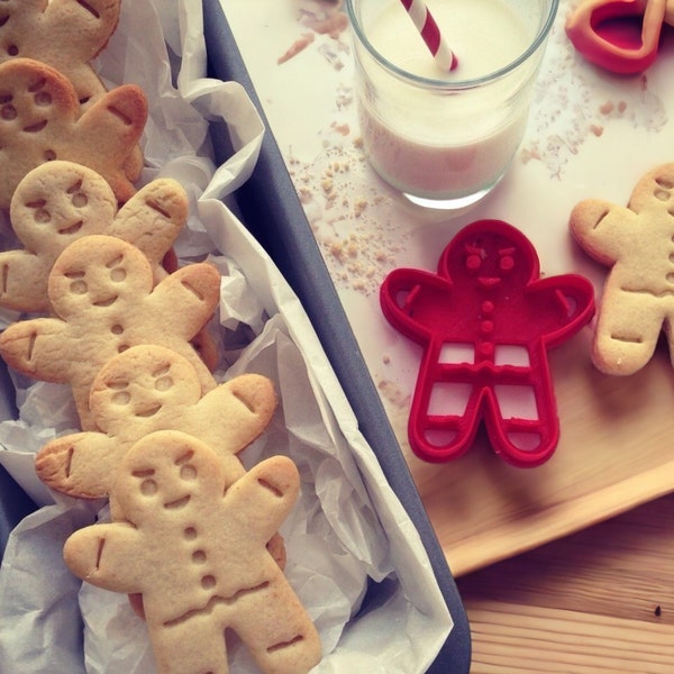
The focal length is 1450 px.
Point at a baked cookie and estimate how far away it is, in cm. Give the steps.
Position in the image: (149, 410)
Edges: (37, 455), (271, 383)
Size in pixels = sqrt((271 - 37)**2 + (455 - 383)**2) = 245 px
True size ~ 8.1 cm
Distance = focal length * true size / size in pixels = 1450 * 8.1 / 245 = 47.9 cm
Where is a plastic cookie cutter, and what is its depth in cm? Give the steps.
Position in the image: (486, 344)
Edges: (489, 220), (495, 452)
Size in pixels = sqrt((495 - 489)**2 + (452 - 220)**2) = 232 px
True size ~ 8.8 cm
Distance = focal length * true size / size in pixels = 1450 * 8.8 / 232 = 55.0 cm
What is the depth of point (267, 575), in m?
0.478
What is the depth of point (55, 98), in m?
0.512
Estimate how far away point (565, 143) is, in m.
0.580
